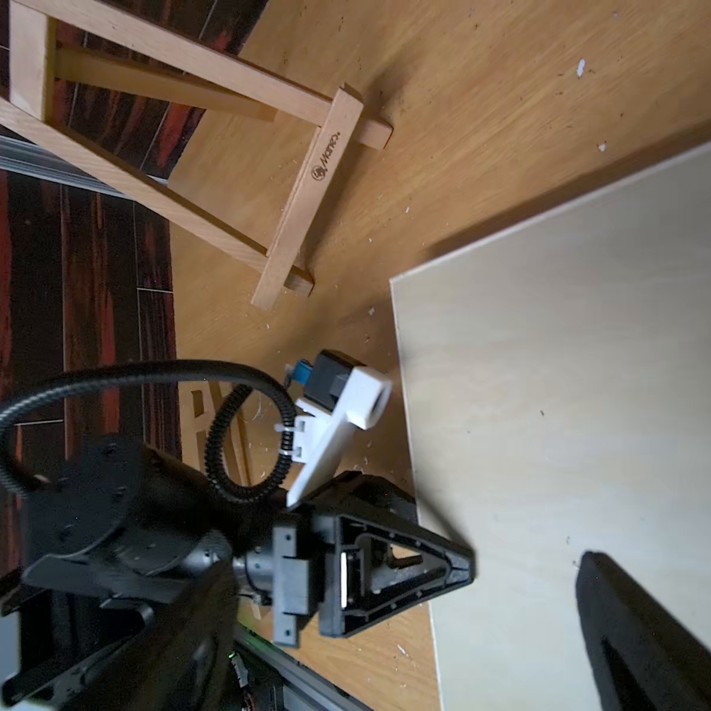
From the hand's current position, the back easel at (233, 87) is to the left.
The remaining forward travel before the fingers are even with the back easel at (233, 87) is 0.273 m.
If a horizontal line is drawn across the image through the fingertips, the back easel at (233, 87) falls above it.
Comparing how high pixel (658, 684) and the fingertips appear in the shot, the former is lower.
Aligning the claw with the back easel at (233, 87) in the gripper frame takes 0.120 m left and 0.120 m up.
